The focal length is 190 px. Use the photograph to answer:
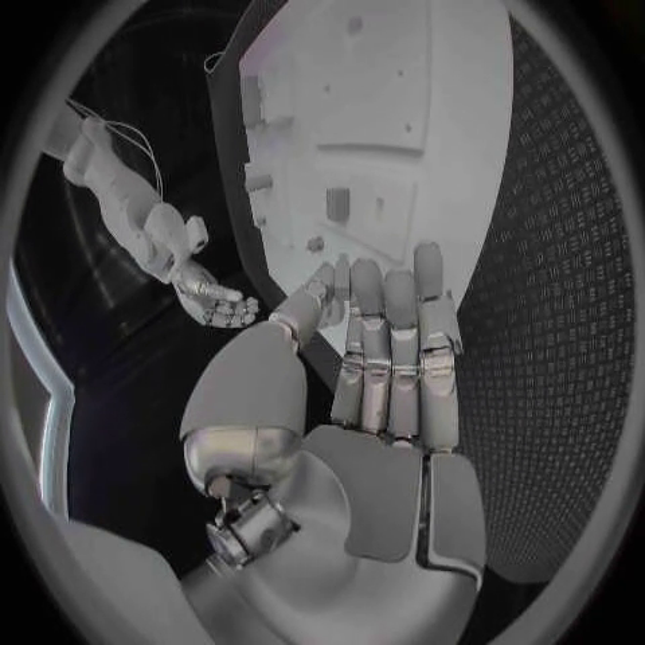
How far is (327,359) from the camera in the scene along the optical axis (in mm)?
338

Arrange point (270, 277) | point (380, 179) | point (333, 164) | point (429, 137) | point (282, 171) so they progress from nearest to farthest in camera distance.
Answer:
point (429, 137) < point (380, 179) < point (333, 164) < point (282, 171) < point (270, 277)

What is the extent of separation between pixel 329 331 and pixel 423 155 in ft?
0.75

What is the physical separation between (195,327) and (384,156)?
4.766 feet

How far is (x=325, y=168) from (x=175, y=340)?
1.46 meters

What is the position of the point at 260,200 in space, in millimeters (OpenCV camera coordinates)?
(-116, -170, 282)

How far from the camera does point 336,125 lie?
0.12 metres

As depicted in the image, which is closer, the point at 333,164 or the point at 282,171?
the point at 333,164

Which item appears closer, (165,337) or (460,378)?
(460,378)

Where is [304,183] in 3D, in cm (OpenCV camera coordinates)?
(-2.5, -12.8, 18.7)

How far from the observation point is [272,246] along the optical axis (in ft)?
1.12

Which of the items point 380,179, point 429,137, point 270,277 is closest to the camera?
point 429,137

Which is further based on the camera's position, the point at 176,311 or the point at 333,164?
the point at 176,311

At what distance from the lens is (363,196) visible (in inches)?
5.18

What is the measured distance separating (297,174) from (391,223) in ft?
0.45

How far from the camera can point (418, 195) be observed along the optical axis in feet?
0.35

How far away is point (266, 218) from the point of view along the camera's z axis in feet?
0.94

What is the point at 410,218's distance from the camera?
113 millimetres

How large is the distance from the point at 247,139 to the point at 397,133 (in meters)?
0.31

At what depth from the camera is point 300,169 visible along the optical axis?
7.29 inches

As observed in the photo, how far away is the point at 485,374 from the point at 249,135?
0.43 m

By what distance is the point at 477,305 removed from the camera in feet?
0.34

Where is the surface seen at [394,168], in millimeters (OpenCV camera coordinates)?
(50, -89, 110)
